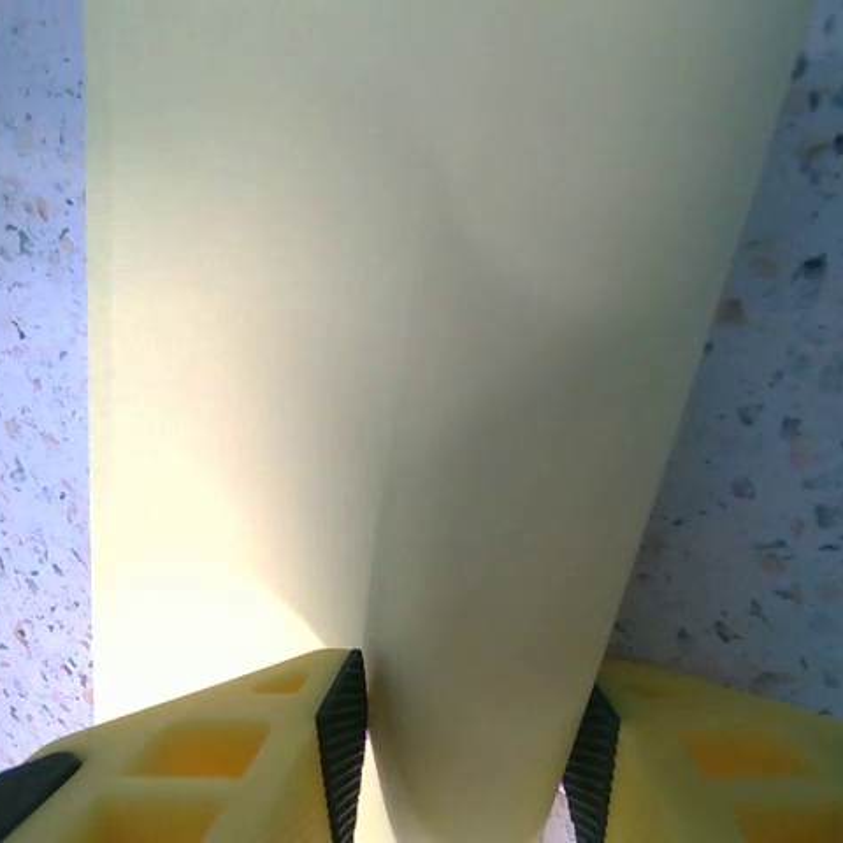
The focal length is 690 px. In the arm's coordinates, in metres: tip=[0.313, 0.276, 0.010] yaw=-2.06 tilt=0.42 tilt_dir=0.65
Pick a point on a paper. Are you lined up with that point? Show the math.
Paper: at (418, 352)
Going straight down, the gripper lands at: (472, 673)
Offset right in the image ≈ -0.006 m
Offset up in the image ≈ 0.044 m
Image right, in the arm's axes = (cos(yaw), sin(yaw)) = (cos(-2.06), sin(-2.06)) = (-0.470, -0.883)
Image up, in the arm's axes = (-sin(yaw), cos(yaw)) = (0.883, -0.470)
Move = offset right × image right + offset up × image up = -0.006 × (-0.470, -0.883) + 0.044 × (0.883, -0.470) = (0.042, -0.015) m
Goal = tip + move = (0.313, 0.276) + (0.042, -0.015) = (0.355, 0.261) m
Distance to move = √(0.042² + (-0.015)²) = 0.045 m
Lined up (within 0.02 m)? 0.045 ≥ 0.02, so no
